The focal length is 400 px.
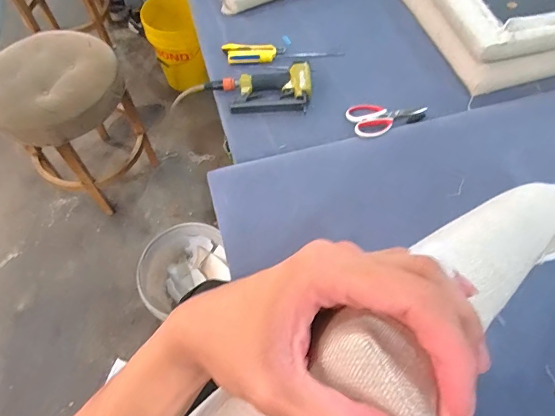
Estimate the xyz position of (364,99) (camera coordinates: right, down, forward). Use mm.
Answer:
(208, -260, 975)

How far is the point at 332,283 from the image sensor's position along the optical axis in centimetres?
16.5

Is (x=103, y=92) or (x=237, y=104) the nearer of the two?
(x=237, y=104)

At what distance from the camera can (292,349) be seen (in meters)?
0.174

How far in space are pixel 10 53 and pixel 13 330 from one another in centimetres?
100.8

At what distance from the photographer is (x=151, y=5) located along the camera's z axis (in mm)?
1745

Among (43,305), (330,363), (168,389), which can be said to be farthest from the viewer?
(43,305)

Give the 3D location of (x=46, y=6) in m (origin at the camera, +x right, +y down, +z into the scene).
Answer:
(-1.214, -1.056, 2.088)

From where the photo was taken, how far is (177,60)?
6.044ft

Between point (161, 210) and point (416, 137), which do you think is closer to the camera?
point (416, 137)

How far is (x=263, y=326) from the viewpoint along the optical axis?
17.8 centimetres

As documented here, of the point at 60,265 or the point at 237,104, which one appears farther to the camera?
the point at 60,265

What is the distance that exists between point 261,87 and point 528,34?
1.914ft

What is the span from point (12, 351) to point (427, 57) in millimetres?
1724

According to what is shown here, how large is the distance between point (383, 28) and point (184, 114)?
1.079 meters

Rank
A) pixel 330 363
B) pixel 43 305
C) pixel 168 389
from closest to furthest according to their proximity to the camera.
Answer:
pixel 330 363 → pixel 168 389 → pixel 43 305

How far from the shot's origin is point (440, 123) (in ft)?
3.054

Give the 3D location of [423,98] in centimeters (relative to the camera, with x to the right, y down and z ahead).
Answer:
(35.0, -26.3, 97.8)

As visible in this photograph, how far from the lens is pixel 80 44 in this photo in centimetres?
129.5

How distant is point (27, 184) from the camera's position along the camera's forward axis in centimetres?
169.8

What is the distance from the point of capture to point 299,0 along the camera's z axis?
1139mm

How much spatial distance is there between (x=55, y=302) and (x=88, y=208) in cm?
39.8

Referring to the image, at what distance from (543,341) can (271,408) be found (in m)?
0.713
